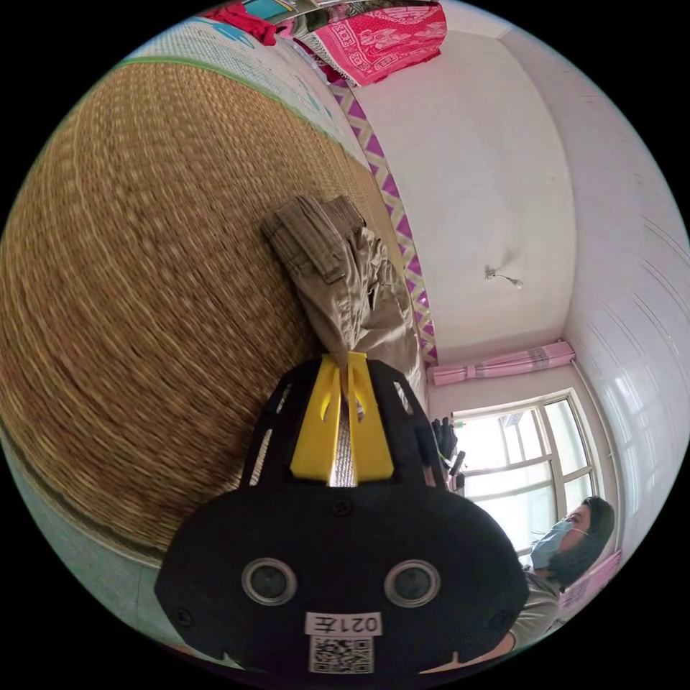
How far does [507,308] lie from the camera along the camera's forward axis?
240.8 cm

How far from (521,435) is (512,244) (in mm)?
2713

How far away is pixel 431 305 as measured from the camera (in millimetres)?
2702

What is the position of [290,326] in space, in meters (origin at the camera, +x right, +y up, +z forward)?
(-0.072, 0.032, 0.249)

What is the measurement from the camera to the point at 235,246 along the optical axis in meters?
0.179

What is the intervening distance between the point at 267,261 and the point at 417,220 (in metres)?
2.363

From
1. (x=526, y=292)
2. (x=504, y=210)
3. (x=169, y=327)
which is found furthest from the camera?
(x=526, y=292)

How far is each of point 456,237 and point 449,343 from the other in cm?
170.2

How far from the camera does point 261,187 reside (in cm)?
22.2

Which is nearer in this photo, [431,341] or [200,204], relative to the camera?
[200,204]

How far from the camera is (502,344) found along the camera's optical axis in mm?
2831

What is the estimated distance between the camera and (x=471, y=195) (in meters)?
1.563

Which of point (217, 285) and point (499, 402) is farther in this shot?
point (499, 402)

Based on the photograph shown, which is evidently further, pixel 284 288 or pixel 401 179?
pixel 401 179

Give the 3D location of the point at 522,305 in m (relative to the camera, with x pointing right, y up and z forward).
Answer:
(2.590, 0.680, 2.293)

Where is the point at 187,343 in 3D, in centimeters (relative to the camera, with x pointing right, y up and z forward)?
(-12.2, 0.6, 12.7)

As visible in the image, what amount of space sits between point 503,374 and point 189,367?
12.187 feet

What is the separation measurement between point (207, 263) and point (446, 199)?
2501mm

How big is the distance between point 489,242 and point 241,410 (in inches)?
111.70

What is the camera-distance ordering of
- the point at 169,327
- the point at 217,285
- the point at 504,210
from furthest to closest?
the point at 504,210, the point at 217,285, the point at 169,327

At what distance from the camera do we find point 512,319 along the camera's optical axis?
249.4 centimetres

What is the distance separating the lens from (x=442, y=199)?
1.697 m

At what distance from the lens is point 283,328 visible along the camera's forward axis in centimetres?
23.6
